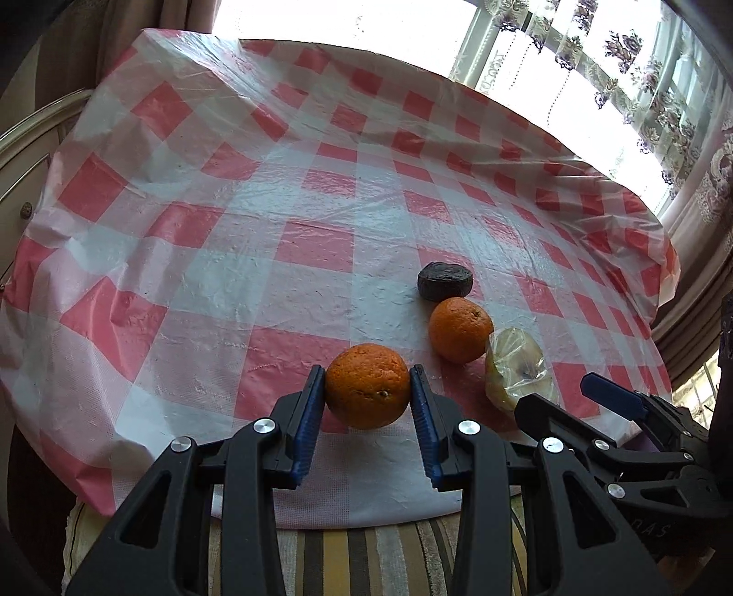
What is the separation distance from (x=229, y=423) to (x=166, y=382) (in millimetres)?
41

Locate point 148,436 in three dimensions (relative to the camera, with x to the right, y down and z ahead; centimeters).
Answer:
(-9.4, 5.6, 8.4)

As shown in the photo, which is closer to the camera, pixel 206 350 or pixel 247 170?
pixel 206 350

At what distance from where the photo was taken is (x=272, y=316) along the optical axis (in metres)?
0.160

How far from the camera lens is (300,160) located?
0.312 meters

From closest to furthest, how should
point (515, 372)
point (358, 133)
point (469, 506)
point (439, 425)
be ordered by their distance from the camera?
point (469, 506) → point (439, 425) → point (515, 372) → point (358, 133)

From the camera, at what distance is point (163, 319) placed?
0.441 feet

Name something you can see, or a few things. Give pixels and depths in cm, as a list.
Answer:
- mandarin [368,385]: 10.4 cm

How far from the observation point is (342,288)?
0.624 ft

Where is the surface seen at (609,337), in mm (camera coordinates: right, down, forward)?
(314, 43, 265)

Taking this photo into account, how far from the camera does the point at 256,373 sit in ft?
0.443

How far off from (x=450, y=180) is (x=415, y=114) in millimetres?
182

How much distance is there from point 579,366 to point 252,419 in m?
0.273

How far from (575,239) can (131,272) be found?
0.696 meters

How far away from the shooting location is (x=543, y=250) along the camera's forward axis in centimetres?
34.7

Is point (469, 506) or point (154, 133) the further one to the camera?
point (154, 133)

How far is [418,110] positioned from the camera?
0.454 m

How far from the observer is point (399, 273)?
0.710 feet
